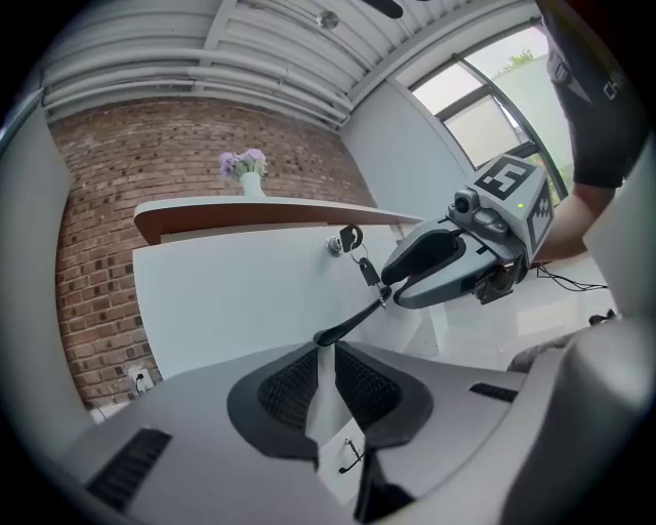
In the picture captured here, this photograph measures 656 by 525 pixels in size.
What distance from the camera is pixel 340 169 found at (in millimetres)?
1657

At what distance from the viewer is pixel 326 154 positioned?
1.589 m

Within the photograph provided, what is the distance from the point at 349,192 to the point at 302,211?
1501 mm

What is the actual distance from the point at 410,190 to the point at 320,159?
3.529 feet

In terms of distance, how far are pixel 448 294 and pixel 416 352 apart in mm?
841

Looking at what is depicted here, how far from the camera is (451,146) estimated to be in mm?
1134

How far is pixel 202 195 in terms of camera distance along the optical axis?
70.5cm

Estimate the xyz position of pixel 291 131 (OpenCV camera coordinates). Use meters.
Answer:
(-0.390, -1.406, 1.353)

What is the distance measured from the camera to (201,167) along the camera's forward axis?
0.724 meters

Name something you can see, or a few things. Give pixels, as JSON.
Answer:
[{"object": "lock", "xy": [333, 246]}, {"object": "black strap", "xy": [354, 321]}]

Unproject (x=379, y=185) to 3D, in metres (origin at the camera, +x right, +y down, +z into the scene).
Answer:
(0.668, -1.001, 1.826)

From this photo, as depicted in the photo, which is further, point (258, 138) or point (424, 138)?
point (424, 138)

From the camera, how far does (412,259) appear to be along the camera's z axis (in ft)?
0.558

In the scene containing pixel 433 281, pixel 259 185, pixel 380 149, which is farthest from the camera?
pixel 380 149

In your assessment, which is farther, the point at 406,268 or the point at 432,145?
the point at 432,145

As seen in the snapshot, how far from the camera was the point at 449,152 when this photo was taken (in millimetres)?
1170

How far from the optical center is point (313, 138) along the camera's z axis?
154.2 centimetres

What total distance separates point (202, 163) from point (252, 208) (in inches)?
40.59
